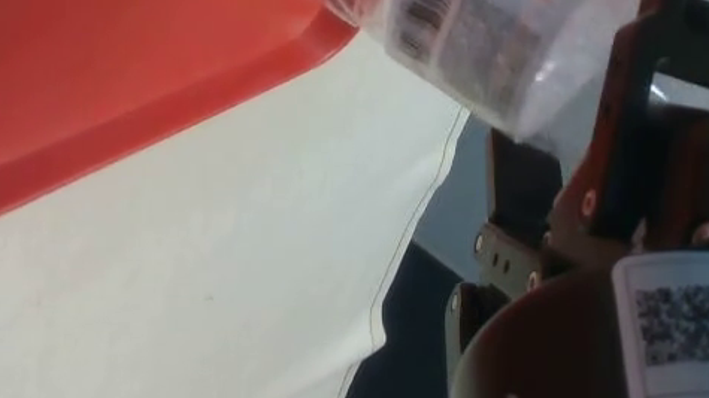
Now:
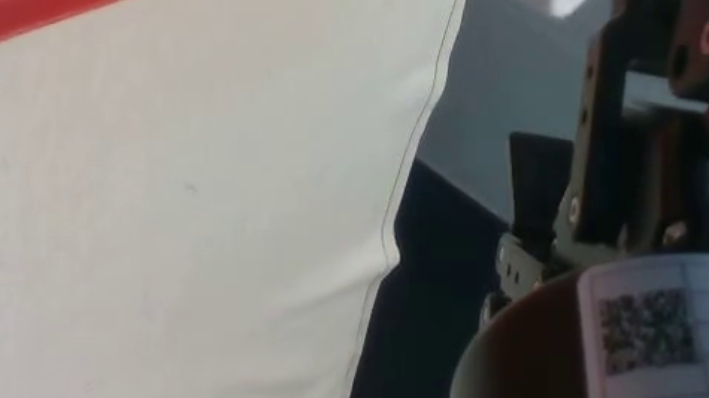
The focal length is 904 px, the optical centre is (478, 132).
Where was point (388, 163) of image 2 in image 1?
[387, 247]
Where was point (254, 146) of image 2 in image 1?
[273, 247]
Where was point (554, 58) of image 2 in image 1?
hidden
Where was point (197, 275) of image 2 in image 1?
[199, 380]
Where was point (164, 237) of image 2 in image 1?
[176, 348]
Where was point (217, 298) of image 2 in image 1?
out of view
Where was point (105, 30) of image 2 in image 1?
[160, 150]
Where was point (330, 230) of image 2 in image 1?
[325, 319]
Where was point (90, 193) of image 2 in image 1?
[115, 314]
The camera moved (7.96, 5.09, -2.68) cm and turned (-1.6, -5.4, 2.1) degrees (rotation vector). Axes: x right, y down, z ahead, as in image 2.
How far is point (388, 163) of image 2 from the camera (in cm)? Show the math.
In image 1: (387, 247)
Lens distortion: small
Without the rotation = (387, 247) rotated by (1.6, 5.4, -2.1) degrees = (476, 223)
Parallax in x = 476 - 388 = 88 px
Pixels from centre = 476 - 478 = -2 px
Depth = (focal length * move right - pixels from centre * move ahead) / parallax = (904 * 7.96 - (-2) * (-2.68)) / 88 = (7195.84 - 5.36) / 88 = 7190.48 / 88 = 81.7 cm
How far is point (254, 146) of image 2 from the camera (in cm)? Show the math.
In image 1: (273, 247)
Lens distortion: small
Without the rotation = (273, 247) rotated by (1.6, 5.4, -2.1) degrees = (365, 225)
Parallax in x = 365 - 254 = 111 px
Pixels from centre = 365 - 478 = -113 px
Depth = (focal length * move right - pixels from centre * move ahead) / parallax = (904 * 7.96 - (-113) * (-2.68)) / 111 = (7195.84 - 302.84) / 111 = 6893 / 111 = 62.1 cm
